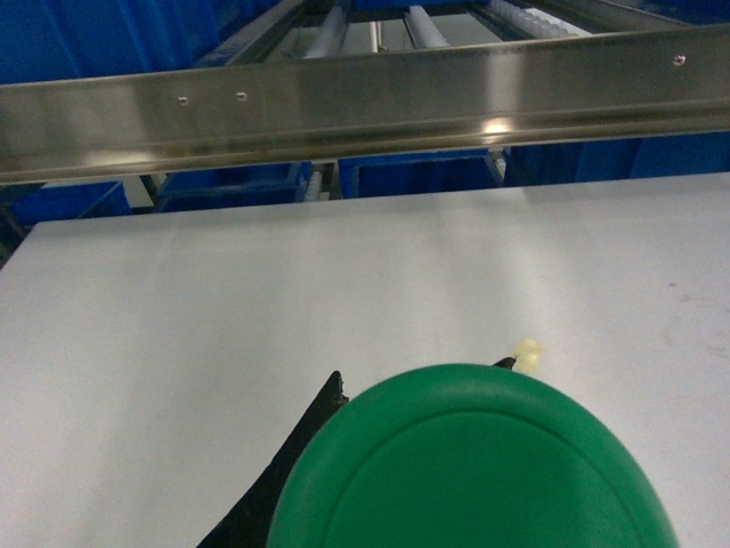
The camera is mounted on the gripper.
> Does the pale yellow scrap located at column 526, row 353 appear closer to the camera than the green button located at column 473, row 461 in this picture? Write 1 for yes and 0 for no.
0
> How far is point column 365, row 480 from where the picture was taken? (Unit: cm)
7 centimeters
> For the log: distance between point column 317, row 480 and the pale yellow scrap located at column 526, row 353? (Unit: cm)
36 centimeters
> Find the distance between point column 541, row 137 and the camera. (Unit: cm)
46 centimeters
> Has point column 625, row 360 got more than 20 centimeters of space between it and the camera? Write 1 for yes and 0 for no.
1
